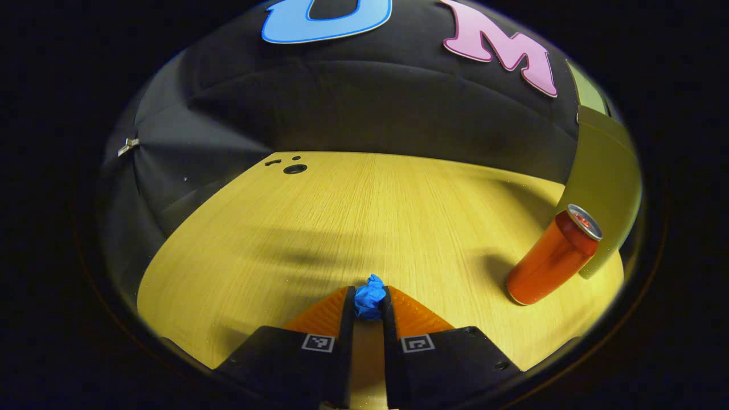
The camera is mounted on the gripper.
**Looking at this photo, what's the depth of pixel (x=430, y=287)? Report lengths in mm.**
152 millimeters

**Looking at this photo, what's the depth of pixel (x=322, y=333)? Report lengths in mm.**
70 millimeters

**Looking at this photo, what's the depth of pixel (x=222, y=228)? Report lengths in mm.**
205 millimeters

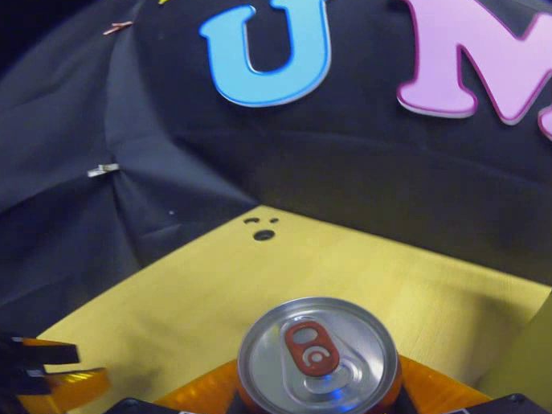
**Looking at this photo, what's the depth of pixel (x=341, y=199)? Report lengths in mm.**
536 millimeters

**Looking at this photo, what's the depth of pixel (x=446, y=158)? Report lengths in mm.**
332 millimeters

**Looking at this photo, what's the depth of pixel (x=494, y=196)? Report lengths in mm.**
301 millimeters

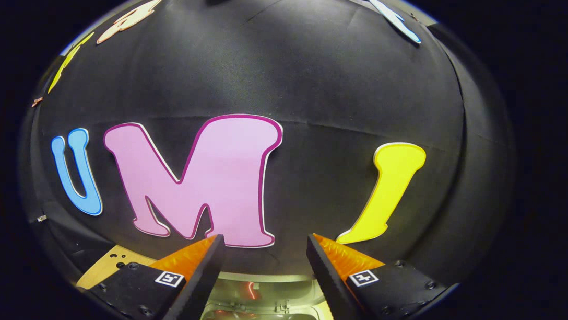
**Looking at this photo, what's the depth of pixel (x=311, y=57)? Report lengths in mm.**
203 millimeters

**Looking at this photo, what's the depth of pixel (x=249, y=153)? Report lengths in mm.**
239 millimeters

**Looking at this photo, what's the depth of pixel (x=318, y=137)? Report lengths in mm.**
246 millimeters

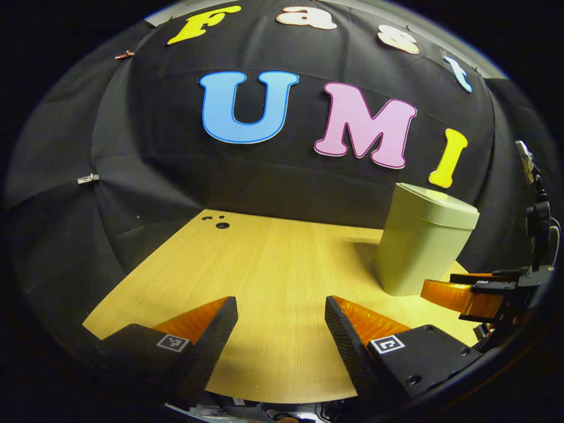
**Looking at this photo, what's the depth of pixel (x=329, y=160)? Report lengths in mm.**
618 millimeters

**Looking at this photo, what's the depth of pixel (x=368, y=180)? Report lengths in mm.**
641 millimeters

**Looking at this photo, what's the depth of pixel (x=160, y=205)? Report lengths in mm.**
710 millimeters

